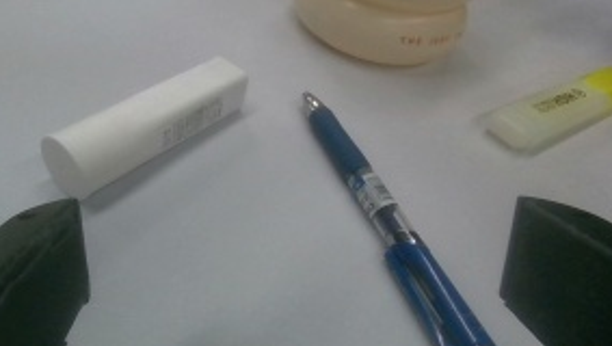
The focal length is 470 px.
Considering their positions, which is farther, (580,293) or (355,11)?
(355,11)

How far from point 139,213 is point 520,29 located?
1.001 feet

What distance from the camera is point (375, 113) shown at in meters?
0.240

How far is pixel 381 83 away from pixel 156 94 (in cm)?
13.0

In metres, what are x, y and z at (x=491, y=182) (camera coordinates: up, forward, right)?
(-0.005, 0.222, 0.082)

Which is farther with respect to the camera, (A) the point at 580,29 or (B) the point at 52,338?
(A) the point at 580,29

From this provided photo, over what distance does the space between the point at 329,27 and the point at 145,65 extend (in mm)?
101

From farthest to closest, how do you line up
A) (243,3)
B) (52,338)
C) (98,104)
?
(243,3) > (98,104) > (52,338)

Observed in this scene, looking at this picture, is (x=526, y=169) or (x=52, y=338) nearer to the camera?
(x=52, y=338)

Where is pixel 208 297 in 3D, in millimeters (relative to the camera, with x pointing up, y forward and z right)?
(-40, 147, -31)

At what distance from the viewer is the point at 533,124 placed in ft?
0.787

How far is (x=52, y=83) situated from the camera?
0.202m

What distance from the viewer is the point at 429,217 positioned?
0.644 ft

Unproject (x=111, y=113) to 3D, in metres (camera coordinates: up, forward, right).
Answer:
(0.022, 0.163, -0.070)

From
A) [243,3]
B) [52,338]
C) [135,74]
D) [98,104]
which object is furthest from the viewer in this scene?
[243,3]

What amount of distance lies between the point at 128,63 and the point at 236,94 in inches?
2.45

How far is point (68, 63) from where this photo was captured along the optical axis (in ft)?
0.702

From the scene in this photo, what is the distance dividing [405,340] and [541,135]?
140 mm

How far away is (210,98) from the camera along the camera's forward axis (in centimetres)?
19.1

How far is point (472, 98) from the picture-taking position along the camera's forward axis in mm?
272

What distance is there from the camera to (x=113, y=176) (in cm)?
16.1

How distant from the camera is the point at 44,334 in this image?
6.9 cm
